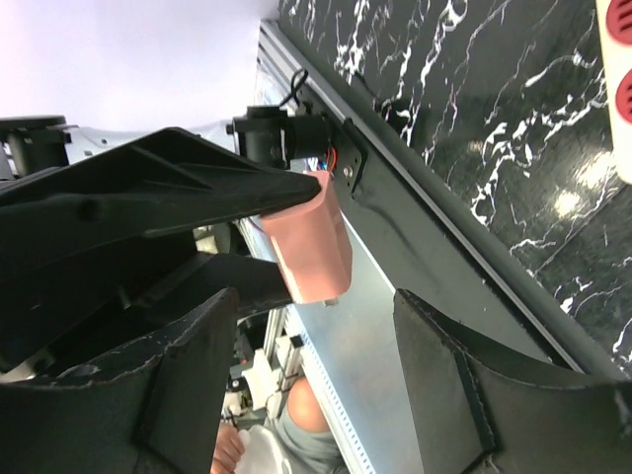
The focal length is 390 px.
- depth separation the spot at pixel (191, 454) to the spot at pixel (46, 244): 3.2cm
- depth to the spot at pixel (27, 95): 63.9cm
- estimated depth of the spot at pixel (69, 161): 45.0cm
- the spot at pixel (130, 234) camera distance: 13.7cm
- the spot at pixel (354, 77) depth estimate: 49.6cm
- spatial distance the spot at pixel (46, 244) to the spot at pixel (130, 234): 2.5cm
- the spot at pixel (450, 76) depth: 35.9cm
